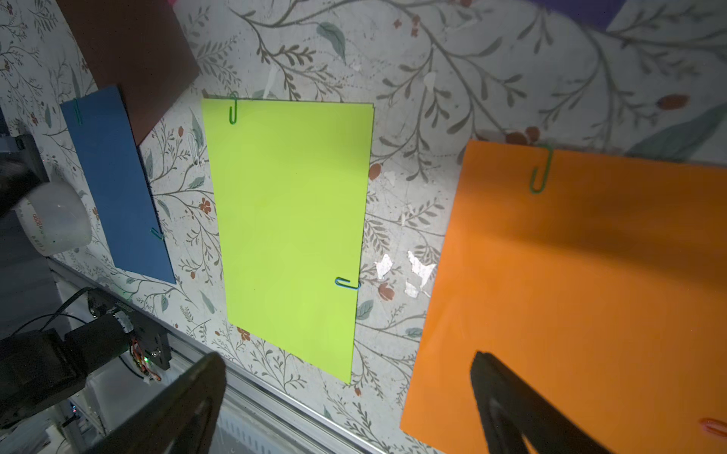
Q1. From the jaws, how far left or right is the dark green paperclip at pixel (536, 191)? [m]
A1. 0.091 metres right

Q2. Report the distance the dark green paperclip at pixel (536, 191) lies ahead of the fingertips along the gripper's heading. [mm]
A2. 58 millimetres

